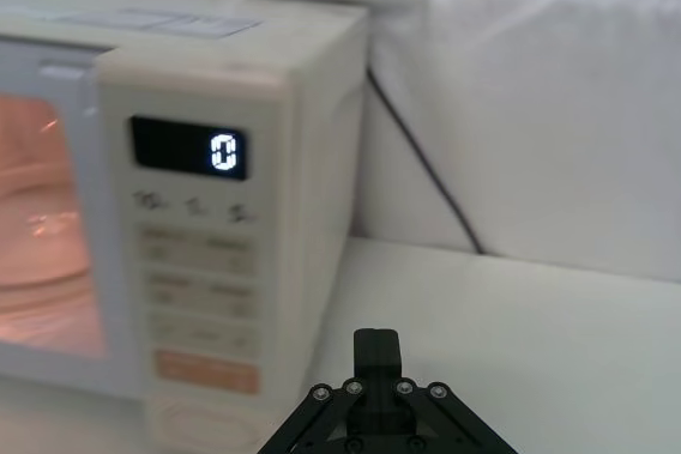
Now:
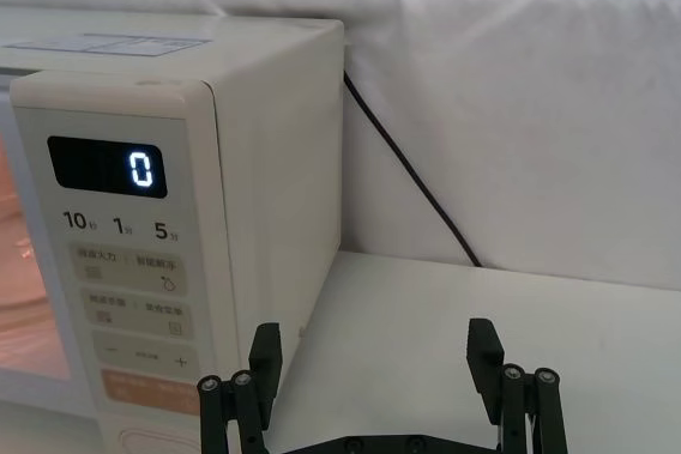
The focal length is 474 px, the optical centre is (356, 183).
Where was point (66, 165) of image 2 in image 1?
[146, 145]
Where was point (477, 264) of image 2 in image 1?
[480, 251]
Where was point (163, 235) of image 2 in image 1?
[239, 217]
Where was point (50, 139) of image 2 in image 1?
[134, 119]
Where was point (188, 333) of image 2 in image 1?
[252, 315]
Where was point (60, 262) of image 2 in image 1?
[124, 242]
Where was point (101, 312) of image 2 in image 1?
[162, 292]
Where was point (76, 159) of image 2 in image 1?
[158, 140]
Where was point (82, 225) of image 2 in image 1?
[153, 206]
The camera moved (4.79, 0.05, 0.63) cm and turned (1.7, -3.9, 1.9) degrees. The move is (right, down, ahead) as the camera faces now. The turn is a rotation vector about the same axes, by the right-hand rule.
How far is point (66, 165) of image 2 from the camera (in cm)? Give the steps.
Same point in image 1: (146, 145)
Lens distortion: small
With the camera's turn undone = (146, 145) rotated by (-1.7, 3.9, -1.9) degrees = (183, 166)
Shift in x = 183 - 66 = 117 px
Pixels from centre = 183 - 356 = -173 px
Depth = (focal length * move right - pixels from centre * move ahead) / shift = (474 * 4.79 - (-173) * 0.63) / 117 = (2270.46 - (-108.99)) / 117 = 2379.45 / 117 = 20.3 cm
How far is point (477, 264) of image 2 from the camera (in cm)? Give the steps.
Same point in image 1: (480, 251)
Lens distortion: small
With the camera's turn undone = (480, 251) rotated by (-1.7, 3.9, -1.9) degrees = (518, 262)
Shift in x = 518 - 477 = 41 px
Pixels from centre = 518 - 356 = 162 px
Depth = (focal length * move right - pixels from centre * move ahead) / shift = (474 * 4.79 - 162 * 0.63) / 41 = (2270.46 - 102.06) / 41 = 2168.4 / 41 = 52.9 cm
